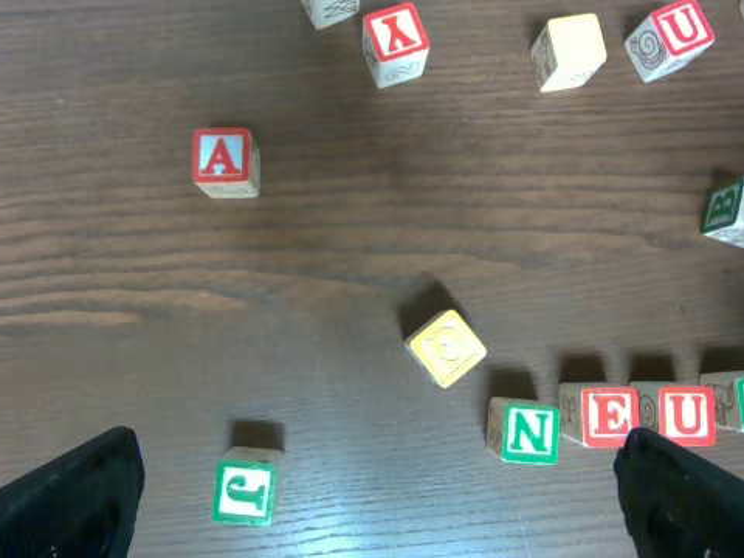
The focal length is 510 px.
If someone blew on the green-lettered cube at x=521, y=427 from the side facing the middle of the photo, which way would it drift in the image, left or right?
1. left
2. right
2.
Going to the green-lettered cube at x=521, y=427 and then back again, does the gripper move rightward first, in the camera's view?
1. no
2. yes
2.
